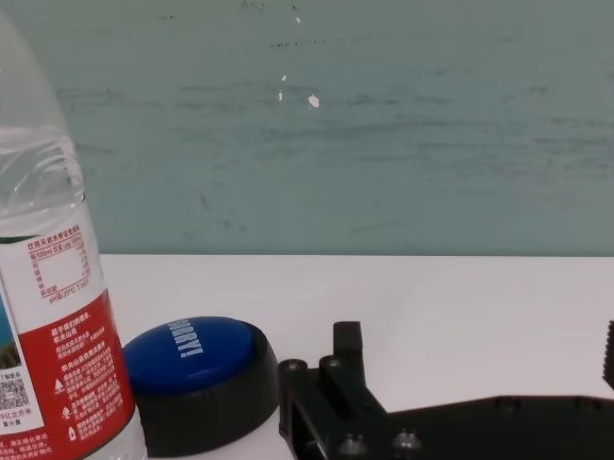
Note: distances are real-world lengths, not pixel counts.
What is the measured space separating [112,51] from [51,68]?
0.198ft

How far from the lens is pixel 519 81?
17.18 inches

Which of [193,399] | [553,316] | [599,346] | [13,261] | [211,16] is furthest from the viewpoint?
[211,16]

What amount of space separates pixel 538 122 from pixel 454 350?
182 millimetres

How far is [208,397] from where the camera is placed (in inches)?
11.25

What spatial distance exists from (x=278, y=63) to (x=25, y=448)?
33.6 centimetres

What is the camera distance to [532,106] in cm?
43.9

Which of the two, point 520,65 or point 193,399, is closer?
point 193,399

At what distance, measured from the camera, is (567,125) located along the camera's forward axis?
43.7 cm

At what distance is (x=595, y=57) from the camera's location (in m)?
0.42

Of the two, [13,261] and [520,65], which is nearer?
[13,261]

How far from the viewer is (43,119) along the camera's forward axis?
0.718 feet

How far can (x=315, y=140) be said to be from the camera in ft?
1.62

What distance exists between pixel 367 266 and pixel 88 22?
290mm

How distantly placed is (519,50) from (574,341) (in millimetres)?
198

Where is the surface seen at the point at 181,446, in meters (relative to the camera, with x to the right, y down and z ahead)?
(-0.056, 0.097, 0.289)

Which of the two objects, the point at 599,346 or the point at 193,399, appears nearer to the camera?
the point at 193,399

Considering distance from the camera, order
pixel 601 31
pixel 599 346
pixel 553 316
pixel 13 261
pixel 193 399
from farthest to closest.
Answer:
pixel 601 31 > pixel 553 316 > pixel 599 346 > pixel 193 399 > pixel 13 261

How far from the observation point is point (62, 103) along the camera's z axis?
55.1cm

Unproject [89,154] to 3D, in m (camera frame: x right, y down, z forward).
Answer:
(-0.185, -0.064, 0.560)

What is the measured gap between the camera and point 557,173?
45.0 centimetres

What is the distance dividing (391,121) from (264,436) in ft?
0.85

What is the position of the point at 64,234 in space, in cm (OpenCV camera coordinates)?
(-8.2, 0.1, 22.2)
